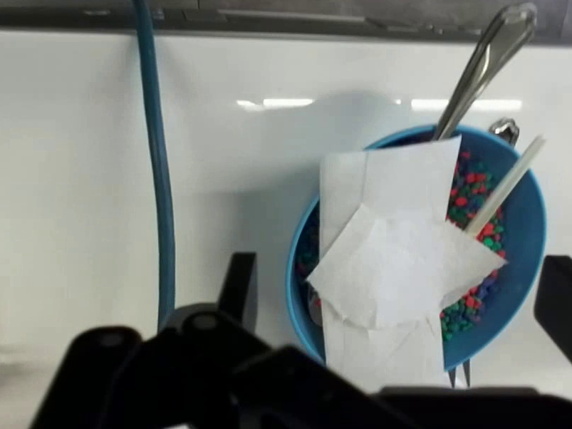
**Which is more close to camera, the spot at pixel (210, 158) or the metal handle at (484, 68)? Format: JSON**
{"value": "metal handle at (484, 68)"}

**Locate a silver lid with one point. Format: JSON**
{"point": null}

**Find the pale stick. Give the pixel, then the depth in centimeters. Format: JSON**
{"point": [505, 184], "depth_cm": 30.6}

